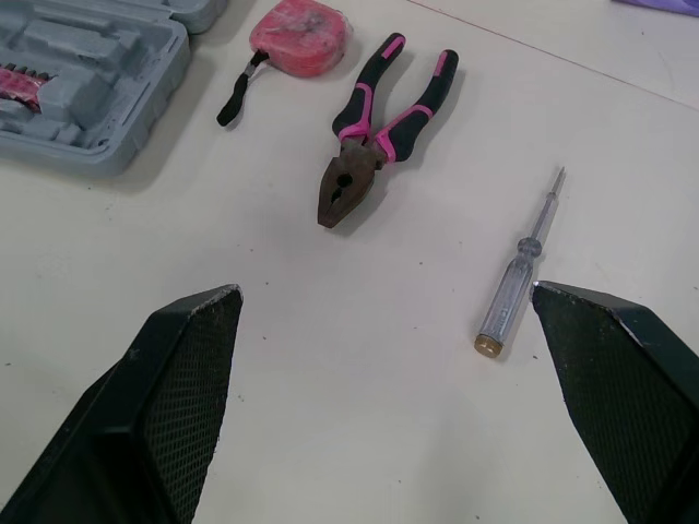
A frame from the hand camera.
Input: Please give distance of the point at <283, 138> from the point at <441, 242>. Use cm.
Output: 12 cm
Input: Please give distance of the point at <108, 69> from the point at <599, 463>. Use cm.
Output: 32 cm
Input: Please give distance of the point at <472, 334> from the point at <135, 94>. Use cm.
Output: 24 cm
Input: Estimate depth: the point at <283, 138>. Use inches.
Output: 10 in
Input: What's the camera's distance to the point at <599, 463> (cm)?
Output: 8 cm
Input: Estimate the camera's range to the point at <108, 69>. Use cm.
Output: 26 cm
